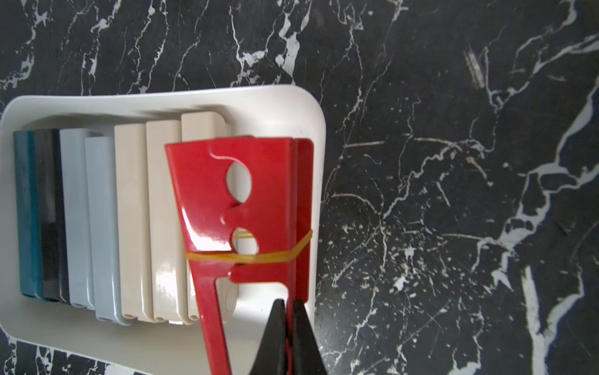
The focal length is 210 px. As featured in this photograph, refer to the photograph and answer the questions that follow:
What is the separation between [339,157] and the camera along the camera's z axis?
16.1 cm

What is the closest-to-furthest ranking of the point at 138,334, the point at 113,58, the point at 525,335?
the point at 525,335
the point at 138,334
the point at 113,58

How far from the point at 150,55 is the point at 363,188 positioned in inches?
8.73

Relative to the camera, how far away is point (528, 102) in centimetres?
13.7

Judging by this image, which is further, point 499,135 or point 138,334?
point 138,334

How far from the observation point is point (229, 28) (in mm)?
179

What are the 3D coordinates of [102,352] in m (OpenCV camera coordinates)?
(-0.132, 0.106, 0.145)

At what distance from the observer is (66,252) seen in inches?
6.70

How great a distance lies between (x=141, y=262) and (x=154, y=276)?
0.55 inches

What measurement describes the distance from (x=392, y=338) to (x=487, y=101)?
167 mm

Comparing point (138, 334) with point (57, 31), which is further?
point (57, 31)

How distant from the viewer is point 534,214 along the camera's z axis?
13.6cm

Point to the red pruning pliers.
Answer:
(259, 194)

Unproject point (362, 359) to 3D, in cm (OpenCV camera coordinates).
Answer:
(5.3, 11.9, 15.7)

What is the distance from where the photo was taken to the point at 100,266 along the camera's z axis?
0.161 m

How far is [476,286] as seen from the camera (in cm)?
14.2

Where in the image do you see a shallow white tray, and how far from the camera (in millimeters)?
(162,97), 146 millimeters

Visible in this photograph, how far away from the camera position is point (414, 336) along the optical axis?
150mm

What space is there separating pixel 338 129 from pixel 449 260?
117mm
